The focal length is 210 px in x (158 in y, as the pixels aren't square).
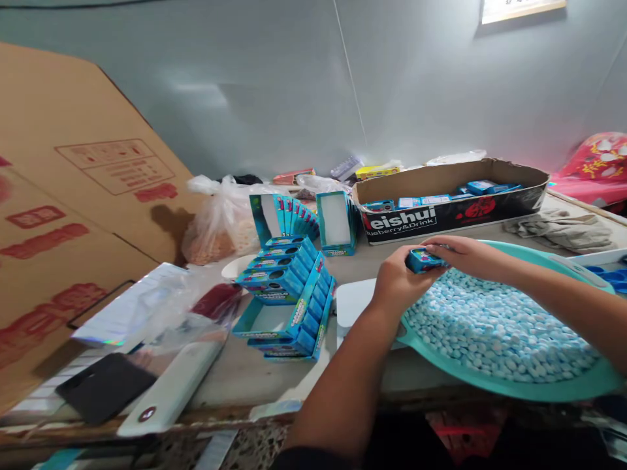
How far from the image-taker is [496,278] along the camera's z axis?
0.688 ft

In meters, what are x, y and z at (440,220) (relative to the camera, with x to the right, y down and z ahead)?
(0.330, -0.049, 0.485)

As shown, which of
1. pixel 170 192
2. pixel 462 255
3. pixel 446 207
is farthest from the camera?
pixel 170 192

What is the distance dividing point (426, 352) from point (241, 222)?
0.726 m

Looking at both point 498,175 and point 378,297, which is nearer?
point 378,297

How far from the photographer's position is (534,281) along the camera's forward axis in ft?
0.597

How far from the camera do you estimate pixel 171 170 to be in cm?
89.0

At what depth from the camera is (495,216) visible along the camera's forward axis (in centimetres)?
46.9

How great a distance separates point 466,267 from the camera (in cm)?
23.4

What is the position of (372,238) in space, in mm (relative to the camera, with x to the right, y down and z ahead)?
(167, 12, 578)

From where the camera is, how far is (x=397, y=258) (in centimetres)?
28.3

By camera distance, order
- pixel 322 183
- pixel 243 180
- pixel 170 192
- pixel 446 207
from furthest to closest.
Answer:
1. pixel 243 180
2. pixel 322 183
3. pixel 170 192
4. pixel 446 207

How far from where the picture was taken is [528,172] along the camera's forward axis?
17.59 inches

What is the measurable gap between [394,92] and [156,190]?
111.9 centimetres

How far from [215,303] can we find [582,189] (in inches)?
69.84

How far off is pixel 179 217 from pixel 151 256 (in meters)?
0.200

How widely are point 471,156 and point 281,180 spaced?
1021mm

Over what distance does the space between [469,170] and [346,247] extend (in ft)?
1.971

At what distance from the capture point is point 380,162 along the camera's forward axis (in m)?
1.093

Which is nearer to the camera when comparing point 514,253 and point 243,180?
point 514,253

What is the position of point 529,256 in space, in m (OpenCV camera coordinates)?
(0.364, 0.049, 0.274)

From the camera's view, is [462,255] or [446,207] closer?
[462,255]

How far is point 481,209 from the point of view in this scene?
0.443m
